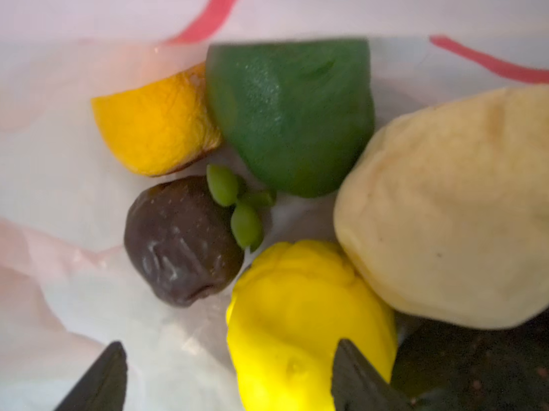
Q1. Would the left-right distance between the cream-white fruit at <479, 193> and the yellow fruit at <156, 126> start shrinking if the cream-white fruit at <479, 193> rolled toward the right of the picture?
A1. No

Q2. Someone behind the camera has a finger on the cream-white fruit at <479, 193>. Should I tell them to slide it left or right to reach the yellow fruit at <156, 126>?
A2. Left

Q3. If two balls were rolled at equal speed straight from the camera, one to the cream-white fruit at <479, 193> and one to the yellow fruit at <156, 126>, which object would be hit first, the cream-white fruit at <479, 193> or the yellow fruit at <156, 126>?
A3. The cream-white fruit

